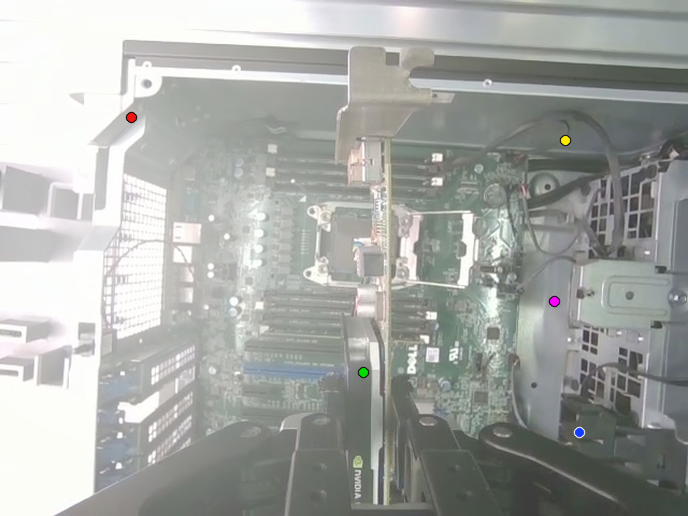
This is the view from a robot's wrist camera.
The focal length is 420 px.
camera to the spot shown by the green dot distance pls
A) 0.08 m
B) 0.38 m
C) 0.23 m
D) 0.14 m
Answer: D
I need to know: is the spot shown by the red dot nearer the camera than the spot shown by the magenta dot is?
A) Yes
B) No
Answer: A
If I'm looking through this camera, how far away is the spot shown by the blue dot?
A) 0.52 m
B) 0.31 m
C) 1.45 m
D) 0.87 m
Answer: B
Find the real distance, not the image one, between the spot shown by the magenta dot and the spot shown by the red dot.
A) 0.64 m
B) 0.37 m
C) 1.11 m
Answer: B
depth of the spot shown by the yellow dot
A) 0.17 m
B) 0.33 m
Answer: B
